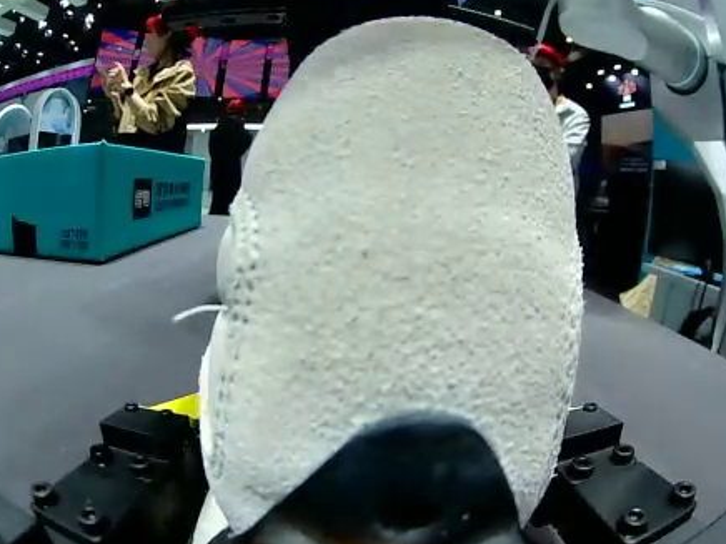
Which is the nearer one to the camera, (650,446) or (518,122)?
(518,122)

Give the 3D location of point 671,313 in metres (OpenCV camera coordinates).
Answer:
(0.989, 0.141, 0.804)

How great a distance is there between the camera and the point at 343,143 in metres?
0.058

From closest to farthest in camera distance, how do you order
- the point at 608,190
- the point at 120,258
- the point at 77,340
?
the point at 77,340 < the point at 120,258 < the point at 608,190

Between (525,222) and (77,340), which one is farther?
(77,340)

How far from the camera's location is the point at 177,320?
0.225 meters

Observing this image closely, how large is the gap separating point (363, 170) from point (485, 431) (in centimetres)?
4.7

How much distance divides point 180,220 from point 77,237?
0.254 metres

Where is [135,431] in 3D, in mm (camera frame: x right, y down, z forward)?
(-50, 35, 60)

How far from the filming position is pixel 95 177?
0.306m

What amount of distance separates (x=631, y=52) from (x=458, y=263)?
584mm

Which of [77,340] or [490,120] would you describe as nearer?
[490,120]

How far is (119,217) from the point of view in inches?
14.26

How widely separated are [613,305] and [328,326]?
16.87 inches

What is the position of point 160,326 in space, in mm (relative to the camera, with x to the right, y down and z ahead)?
(-140, 38, 214)

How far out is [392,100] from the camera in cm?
5.9

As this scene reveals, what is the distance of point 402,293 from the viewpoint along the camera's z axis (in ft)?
0.173

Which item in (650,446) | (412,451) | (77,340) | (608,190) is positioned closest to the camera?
(412,451)

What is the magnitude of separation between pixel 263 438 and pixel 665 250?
1.470 meters

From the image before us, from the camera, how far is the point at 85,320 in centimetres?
19.8

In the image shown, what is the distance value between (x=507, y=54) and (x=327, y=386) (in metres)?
0.076

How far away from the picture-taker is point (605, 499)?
45 mm

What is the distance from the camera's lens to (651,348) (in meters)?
0.225
